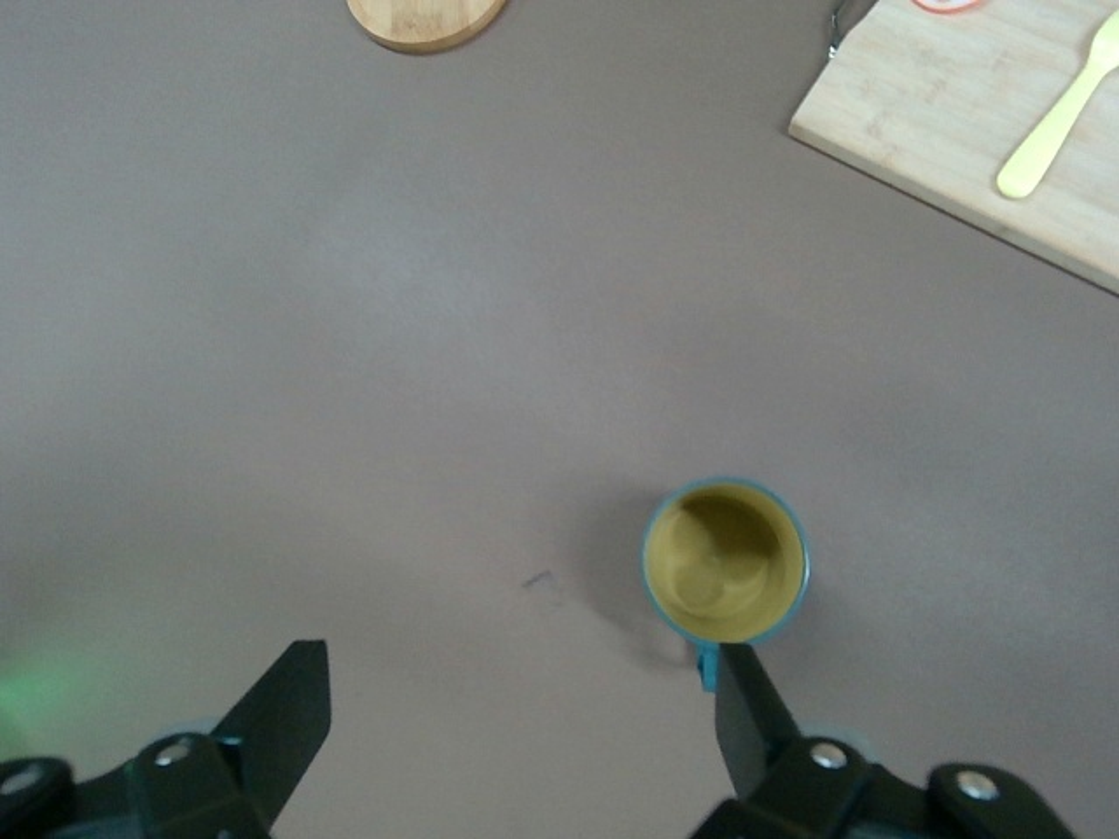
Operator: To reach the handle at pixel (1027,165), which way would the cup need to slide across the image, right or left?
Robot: Right
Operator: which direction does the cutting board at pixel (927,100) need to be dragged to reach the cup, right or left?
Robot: Left
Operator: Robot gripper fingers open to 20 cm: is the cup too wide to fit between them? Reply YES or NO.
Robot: NO
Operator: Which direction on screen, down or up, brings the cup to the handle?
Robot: Up
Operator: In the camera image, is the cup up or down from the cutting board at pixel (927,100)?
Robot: Down
